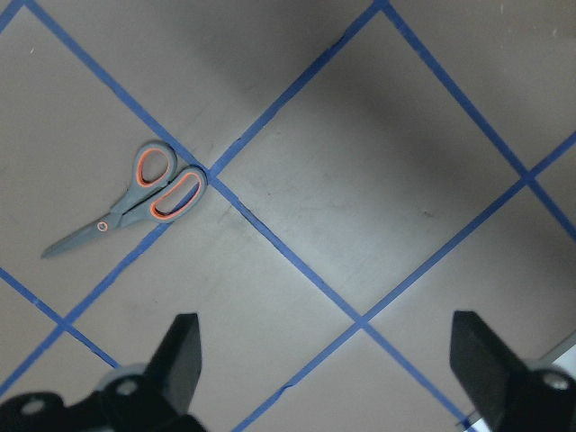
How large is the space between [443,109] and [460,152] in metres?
0.049

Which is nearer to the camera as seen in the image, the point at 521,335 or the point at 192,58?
the point at 192,58

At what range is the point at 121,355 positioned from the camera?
0.468 metres

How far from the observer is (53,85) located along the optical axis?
0.417 m

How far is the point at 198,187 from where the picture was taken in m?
0.433

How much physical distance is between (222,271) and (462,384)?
35.0cm

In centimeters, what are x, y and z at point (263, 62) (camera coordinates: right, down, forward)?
(-2.9, -15.3, 41.7)

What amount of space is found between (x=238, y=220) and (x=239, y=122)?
10.2cm

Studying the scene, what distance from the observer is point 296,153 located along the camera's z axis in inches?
17.04

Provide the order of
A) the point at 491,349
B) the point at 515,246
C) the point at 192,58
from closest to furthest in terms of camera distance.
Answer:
1. the point at 491,349
2. the point at 192,58
3. the point at 515,246

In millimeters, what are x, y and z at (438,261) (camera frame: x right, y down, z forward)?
(161, 51, 456)

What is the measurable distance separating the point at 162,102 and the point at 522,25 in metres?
0.370

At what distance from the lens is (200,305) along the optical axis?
0.460 meters

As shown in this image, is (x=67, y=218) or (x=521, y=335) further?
(x=521, y=335)

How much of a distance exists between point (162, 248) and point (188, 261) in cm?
3.1

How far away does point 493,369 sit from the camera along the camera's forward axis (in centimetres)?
10.8

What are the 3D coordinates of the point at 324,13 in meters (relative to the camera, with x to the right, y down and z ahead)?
(0.032, -0.198, 0.410)

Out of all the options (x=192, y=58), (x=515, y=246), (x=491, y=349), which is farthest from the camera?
(x=515, y=246)

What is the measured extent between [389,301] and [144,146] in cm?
30.9

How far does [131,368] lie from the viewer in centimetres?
10.3

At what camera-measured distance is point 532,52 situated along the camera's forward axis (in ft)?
1.378

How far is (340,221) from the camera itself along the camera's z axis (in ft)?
1.466
